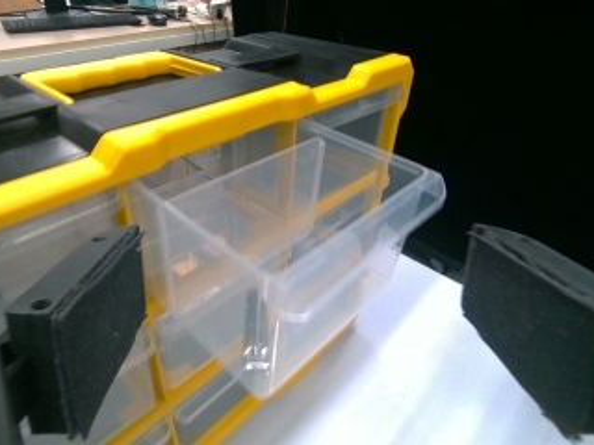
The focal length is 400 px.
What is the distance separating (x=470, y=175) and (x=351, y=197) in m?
0.994

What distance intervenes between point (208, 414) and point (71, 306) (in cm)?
32.1

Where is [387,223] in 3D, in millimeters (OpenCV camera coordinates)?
(39, 0, 179)

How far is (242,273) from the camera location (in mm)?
146

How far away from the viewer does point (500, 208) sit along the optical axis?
113.6 cm

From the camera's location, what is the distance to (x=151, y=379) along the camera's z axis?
25.4 cm

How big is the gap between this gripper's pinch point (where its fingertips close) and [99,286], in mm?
55

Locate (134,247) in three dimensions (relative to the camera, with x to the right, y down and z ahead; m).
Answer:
(-0.038, 0.006, 0.091)

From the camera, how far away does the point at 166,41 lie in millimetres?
1414

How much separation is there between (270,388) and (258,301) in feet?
0.185

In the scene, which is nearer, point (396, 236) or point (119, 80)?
point (396, 236)

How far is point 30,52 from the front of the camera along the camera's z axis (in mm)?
1224

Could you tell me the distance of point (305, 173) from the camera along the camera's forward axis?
0.250 m

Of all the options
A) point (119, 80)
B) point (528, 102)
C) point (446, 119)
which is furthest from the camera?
point (446, 119)

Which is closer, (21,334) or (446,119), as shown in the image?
(21,334)

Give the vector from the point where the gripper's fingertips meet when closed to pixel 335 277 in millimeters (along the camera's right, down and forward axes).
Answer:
(15, 13, 42)

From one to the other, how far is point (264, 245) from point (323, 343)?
0.247 feet

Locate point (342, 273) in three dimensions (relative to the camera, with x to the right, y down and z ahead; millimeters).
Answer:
(17, 20, 159)

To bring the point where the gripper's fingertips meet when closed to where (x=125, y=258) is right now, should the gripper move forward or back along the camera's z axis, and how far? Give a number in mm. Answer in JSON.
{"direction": "back", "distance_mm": 27}

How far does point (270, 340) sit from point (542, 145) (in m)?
1.045

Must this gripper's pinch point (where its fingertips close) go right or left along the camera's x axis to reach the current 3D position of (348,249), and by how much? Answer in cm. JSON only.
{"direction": "right", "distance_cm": 2.0}

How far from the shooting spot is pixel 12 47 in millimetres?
1198

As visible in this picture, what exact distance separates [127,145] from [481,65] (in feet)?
3.348

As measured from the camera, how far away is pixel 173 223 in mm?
166

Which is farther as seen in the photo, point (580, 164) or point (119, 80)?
point (580, 164)

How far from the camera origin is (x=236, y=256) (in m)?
0.144

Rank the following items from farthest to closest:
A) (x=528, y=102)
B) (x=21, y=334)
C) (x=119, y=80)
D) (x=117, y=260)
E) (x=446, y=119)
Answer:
(x=446, y=119), (x=528, y=102), (x=119, y=80), (x=117, y=260), (x=21, y=334)
